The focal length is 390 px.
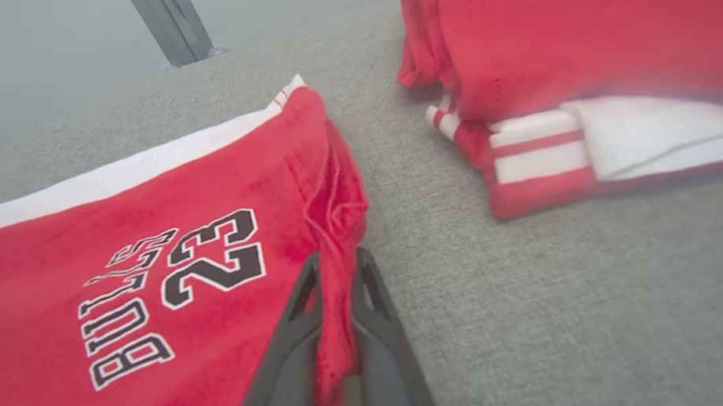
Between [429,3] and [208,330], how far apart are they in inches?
6.41

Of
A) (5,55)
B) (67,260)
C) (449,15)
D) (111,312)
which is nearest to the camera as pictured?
(111,312)

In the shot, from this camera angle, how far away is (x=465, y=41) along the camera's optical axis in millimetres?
156

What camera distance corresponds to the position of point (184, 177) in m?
0.152

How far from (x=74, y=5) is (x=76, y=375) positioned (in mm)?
584

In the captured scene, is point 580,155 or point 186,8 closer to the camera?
point 580,155

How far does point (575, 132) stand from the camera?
5.03 inches

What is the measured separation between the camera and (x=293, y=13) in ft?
1.876

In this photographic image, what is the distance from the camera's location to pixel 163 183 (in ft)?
0.501

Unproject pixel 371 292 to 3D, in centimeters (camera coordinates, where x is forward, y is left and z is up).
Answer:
(8.7, -0.2, -2.0)

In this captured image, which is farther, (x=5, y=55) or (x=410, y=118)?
(x=5, y=55)

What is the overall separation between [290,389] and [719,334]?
109mm

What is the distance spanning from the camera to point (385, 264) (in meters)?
0.128

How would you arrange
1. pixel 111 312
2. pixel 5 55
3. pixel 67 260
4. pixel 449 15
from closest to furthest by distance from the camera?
pixel 111 312
pixel 67 260
pixel 449 15
pixel 5 55

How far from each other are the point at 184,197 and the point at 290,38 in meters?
0.174

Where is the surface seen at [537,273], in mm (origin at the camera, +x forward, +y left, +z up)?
(118, -52, -21)

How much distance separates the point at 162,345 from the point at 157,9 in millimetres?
570

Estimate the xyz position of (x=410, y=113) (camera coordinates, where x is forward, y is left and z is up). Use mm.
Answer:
(180, -21, 40)

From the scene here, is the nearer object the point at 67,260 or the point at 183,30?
the point at 67,260

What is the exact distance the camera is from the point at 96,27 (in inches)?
20.40

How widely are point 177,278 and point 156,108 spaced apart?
0.172m

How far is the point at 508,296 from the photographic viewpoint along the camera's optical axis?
115 millimetres

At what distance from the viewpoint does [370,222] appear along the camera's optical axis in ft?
0.463
